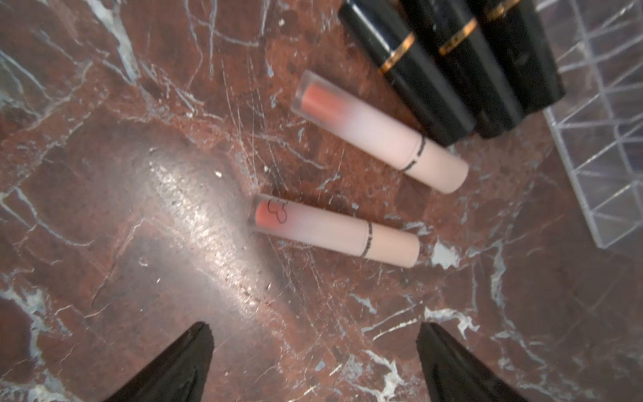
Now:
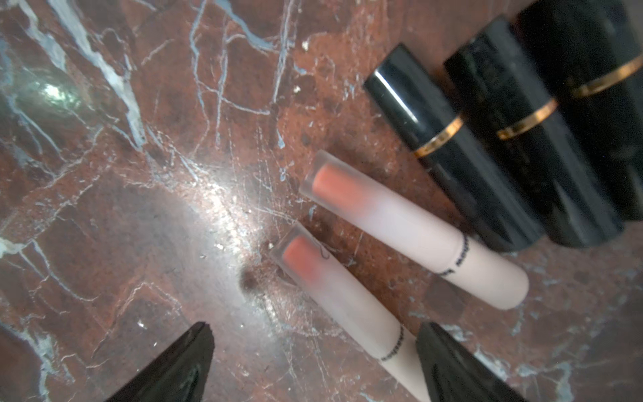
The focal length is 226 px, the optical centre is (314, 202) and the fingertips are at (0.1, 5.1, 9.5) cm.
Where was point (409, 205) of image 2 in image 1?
[379, 113]
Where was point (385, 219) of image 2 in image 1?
[362, 127]
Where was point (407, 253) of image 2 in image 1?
[379, 156]
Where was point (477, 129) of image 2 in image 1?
[425, 47]
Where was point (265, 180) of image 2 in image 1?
[257, 107]
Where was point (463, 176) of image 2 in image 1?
[418, 85]
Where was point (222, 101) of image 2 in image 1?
[213, 33]
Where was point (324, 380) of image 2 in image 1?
[319, 288]
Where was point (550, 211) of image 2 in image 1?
[479, 112]
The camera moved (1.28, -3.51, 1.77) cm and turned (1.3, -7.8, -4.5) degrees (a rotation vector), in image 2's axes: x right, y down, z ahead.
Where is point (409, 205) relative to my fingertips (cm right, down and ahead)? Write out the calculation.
Match in image 1: (379, 113)
Lens distortion: small, but non-square pixels can throw off triangulation
Depth by eye ~ 8.6 cm
Right of the camera = (x - centre x) * depth / focal length = (409 - 314) * 8.6 / 226 = 3.6 cm
Down from the camera = (y - centre y) * depth / focal length = (205 - 202) * 8.6 / 226 = 0.1 cm
From the fingertips = (right, down, depth) - fingertips = (3.6, 0.1, 8.6) - (0.1, 5.1, 9.5) = (3.5, -5.0, -0.9) cm
Between the fingers? no
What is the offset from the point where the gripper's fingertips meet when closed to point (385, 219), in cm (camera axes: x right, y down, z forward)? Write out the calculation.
Match in image 1: (362, 127)
Lens distortion: small, but non-square pixels can throw off triangulation
Depth by eye ~ 8.5 cm
Right of the camera = (x - centre x) * depth / focal length = (385 - 314) * 8.5 / 226 = 2.7 cm
Down from the camera = (y - centre y) * depth / focal length = (219 - 202) * 8.5 / 226 = 0.6 cm
From the fingertips = (right, down, depth) - fingertips = (2.7, 0.6, 8.5) - (0.1, 5.1, 9.5) = (2.6, -4.5, -1.0) cm
Between the fingers? no
